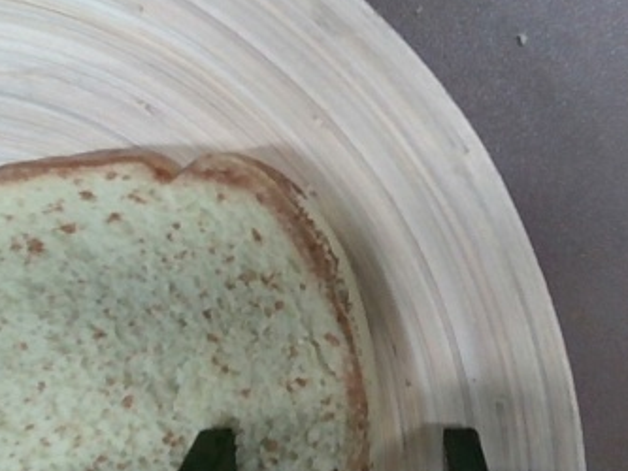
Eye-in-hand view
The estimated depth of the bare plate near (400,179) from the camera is 6 in.
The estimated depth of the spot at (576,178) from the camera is 7 in.
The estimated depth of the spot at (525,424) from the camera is 6 in.
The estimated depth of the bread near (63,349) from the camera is 6 in.
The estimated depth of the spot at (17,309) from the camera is 6 in.
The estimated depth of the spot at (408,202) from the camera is 6 in.
